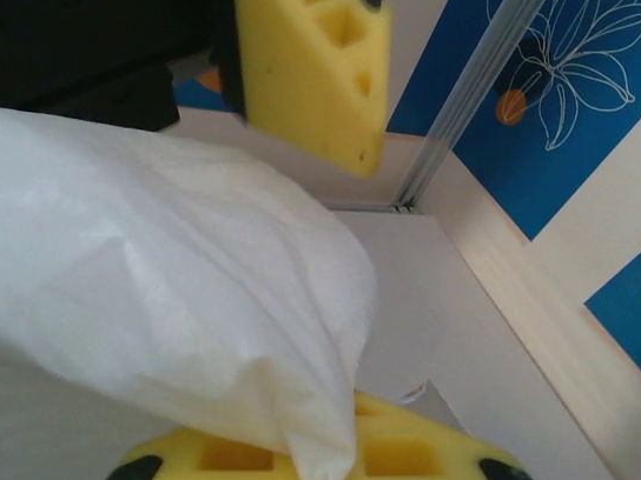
the surface at (610,44) depth (from camera) (cm):
63.6
the napkin at (150,278) distance from lens (cm):
6.1
the surface at (557,258) depth (from camera) (cm):
70.8
the surface at (557,258) to the surface at (610,44) straight line (cm):
30.7
3D dist the surface at (355,151) to the napkin at (150,278) (cm):
6.0
the surface at (491,465) camera distance (cm):
6.2
the surface at (355,151) distance from viewpoint (cm):
10.6
range to the surface at (449,88) (cm):
83.2
